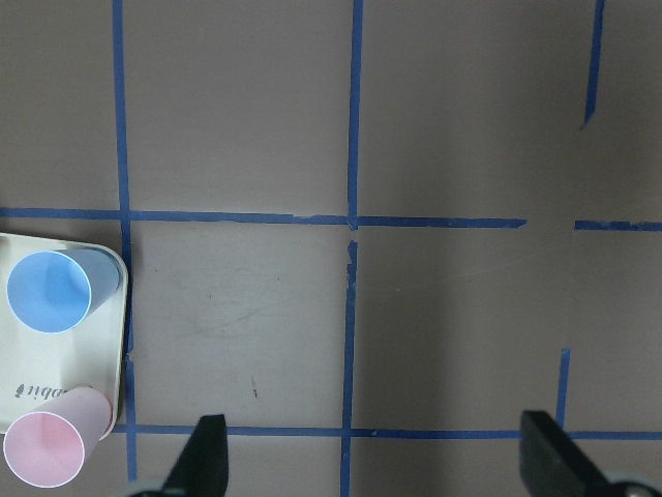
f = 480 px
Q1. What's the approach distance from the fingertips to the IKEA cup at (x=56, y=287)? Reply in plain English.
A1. The along-axis distance from the fingertips to the IKEA cup at (x=56, y=287) works out to 32.3 cm.

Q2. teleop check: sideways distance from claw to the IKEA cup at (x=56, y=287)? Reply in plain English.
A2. Measured left/right from the fingertips, the IKEA cup at (x=56, y=287) sits 29.6 cm to the left.

